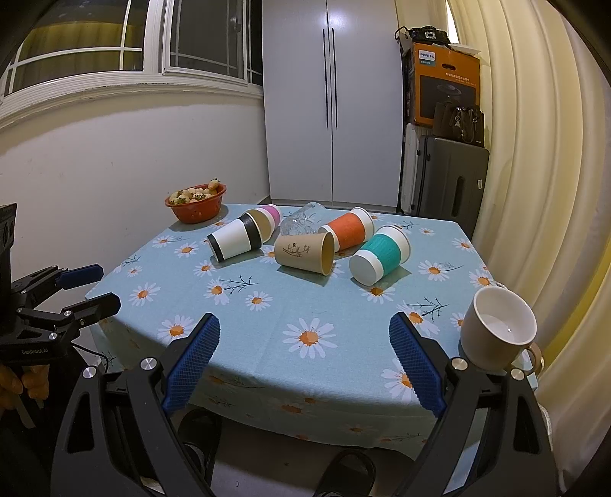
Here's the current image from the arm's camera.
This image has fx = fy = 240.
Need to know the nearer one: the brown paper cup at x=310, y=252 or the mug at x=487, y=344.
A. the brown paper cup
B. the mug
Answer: B
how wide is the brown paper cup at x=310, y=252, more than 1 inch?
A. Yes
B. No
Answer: A
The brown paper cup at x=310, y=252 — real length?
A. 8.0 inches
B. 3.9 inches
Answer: B
